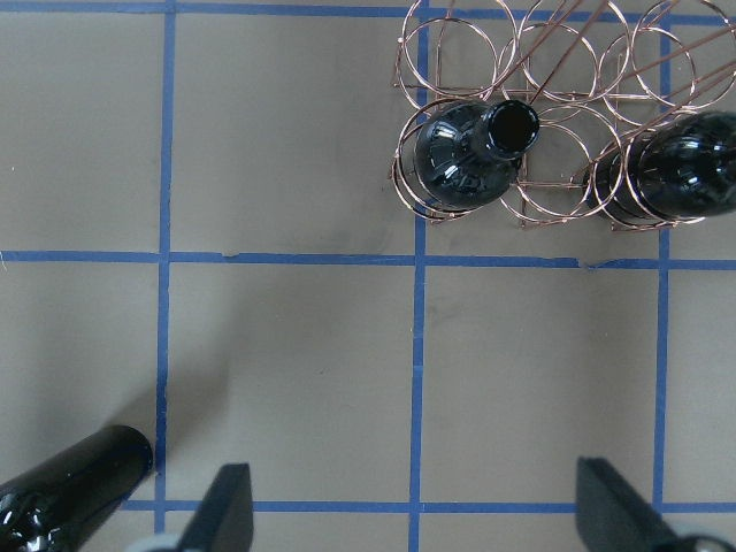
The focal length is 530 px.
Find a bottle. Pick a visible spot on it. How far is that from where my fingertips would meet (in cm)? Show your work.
Where the fingertips would meet: at (410, 472), depth ≈ 16.0 cm
Bottle: at (472, 146), depth ≈ 30.0 cm
Ahead = object depth - fingertip depth = 30.0 - 16.0 = 14.0 cm
Right of the fingertips ≈ 4.4 cm
Down from the fingertips ≈ -13.1 cm
Straight-line distance = √(ahead² + right² + down²) = √(14.0² + 4.4² + (-13.1)²) = 19.7 cm
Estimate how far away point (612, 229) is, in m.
0.515
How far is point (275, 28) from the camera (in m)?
0.509
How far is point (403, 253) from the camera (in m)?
0.514
